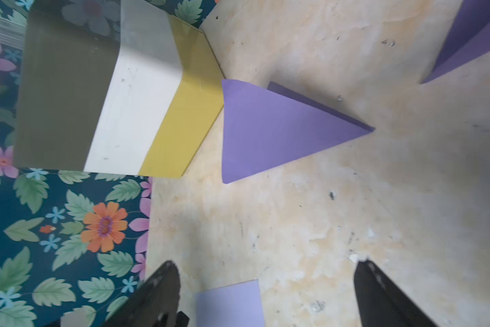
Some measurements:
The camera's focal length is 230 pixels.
Give me the in-plane correction for aiming the gripper at the purple paper @ (276, 128). (Unit: m)
right 0.013 and up 0.006
Forward gap along the gripper's axis between gripper tips and the purple paper @ (276, 128), in m?
0.129
